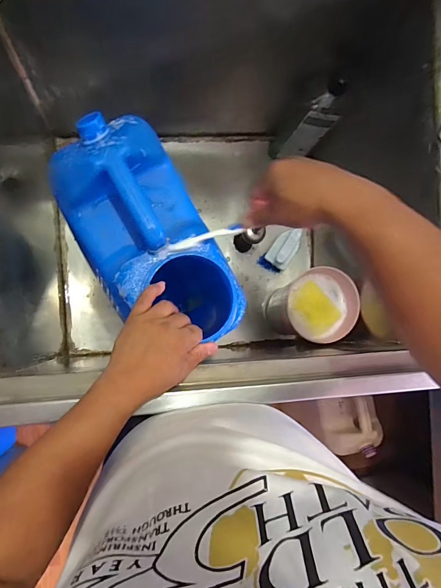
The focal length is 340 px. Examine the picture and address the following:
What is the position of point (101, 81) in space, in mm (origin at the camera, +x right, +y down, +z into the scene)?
(-275, -456, 802)

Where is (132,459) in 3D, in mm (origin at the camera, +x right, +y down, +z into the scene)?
(-86, 159, 296)

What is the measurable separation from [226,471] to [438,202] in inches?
18.83

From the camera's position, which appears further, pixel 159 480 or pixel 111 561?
pixel 159 480

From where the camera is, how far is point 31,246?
0.786 metres

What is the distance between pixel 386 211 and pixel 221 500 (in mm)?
280

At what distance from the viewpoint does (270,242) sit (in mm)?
868

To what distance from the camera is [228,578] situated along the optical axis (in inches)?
7.69

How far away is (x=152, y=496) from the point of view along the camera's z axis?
0.877 feet

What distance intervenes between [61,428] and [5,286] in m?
0.247

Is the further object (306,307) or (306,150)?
(306,150)

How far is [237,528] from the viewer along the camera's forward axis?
230 mm

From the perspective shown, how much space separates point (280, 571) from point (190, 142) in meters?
0.870

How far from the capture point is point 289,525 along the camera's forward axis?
0.727 feet

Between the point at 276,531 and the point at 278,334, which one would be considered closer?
the point at 276,531

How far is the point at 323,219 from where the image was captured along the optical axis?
0.361 m

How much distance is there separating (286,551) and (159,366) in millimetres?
214

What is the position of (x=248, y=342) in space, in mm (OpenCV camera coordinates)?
(59, 131, 838)

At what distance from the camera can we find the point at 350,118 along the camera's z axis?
74.4 centimetres

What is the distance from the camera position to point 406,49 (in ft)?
2.071

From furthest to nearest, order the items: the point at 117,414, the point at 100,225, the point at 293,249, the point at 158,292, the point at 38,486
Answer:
1. the point at 293,249
2. the point at 100,225
3. the point at 158,292
4. the point at 117,414
5. the point at 38,486

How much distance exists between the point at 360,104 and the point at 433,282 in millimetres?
551

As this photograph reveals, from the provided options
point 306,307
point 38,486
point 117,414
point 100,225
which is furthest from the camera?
point 306,307
